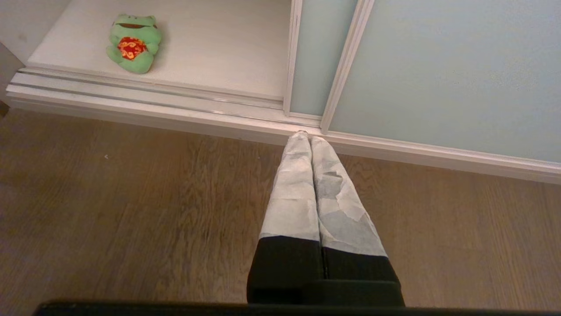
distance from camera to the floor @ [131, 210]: 68.3 cm
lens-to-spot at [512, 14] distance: 40.5 cm
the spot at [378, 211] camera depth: 72.4 cm
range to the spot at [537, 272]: 68.9 cm
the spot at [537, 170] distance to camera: 73.9 cm
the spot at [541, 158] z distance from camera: 70.7 cm
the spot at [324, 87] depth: 63.2 cm
